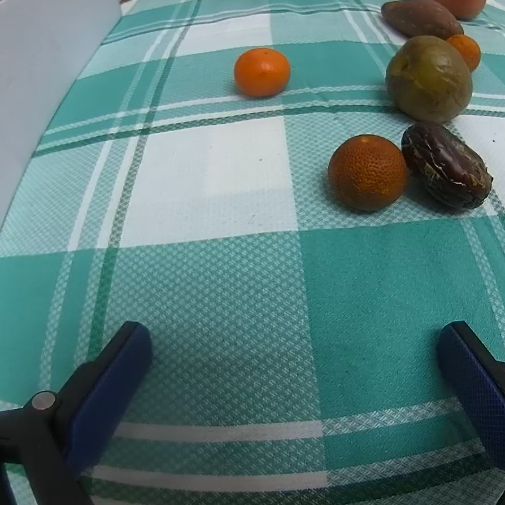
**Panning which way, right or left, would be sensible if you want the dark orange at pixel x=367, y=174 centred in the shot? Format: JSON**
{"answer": "right"}

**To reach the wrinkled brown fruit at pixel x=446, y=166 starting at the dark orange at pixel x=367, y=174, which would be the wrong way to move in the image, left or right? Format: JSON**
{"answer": "left"}

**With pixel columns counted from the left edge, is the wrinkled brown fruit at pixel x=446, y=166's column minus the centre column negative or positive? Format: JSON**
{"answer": "positive"}

